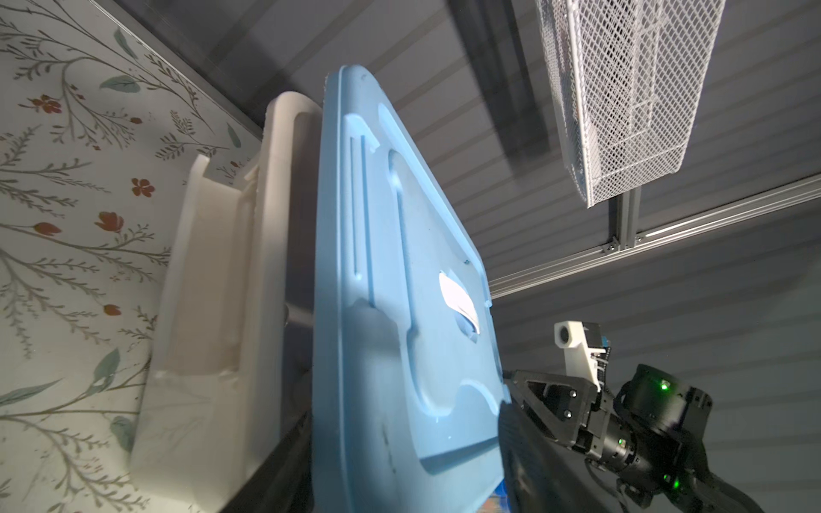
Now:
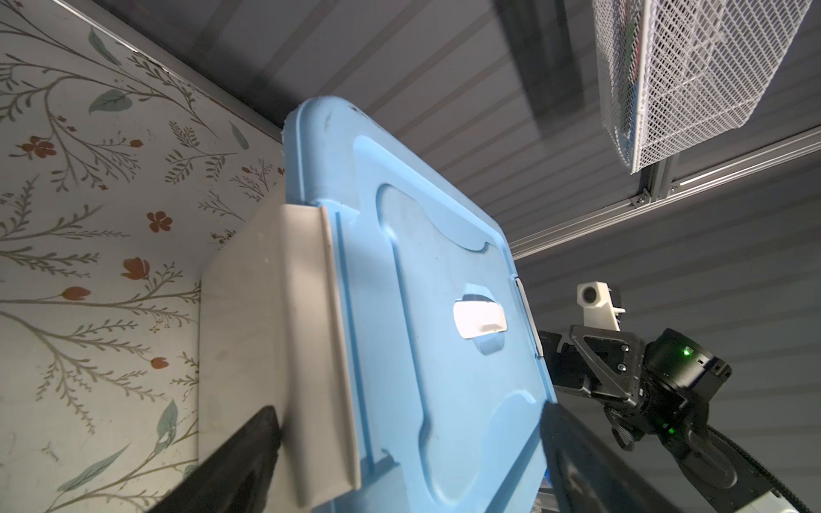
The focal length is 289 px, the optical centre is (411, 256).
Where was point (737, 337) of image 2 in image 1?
[704, 384]
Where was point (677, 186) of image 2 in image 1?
[643, 237]
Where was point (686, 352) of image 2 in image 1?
moved
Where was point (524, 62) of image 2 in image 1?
[494, 105]
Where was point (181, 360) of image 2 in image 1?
[134, 313]
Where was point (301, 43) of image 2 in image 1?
[300, 67]
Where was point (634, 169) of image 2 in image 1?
[589, 203]
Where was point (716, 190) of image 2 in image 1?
[678, 243]
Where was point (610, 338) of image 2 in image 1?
moved
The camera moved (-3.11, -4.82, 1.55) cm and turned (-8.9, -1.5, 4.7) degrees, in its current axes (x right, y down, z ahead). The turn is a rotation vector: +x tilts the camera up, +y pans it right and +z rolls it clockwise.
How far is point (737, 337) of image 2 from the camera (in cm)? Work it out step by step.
Same point in image 1: (704, 384)
Lens distortion: small
Without the rotation = (704, 384) rotated by (8.9, 1.5, -4.7) degrees = (712, 312)
Disparity in x = 712 - 737 = -25 px
Pixels from centre = 712 - 411 = 301 px
Depth = (focal length · move right - pixels from centre · move ahead) / disparity = (289 · (-3.11) - 301 · 1.55) / (-25) = (-898.79 - 466.55) / (-25) = -1365.34 / (-25) = 54.6 cm
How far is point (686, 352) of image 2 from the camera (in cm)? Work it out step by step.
Same point in image 1: it moved, so can't triangulate
Depth ≈ 34.7 cm
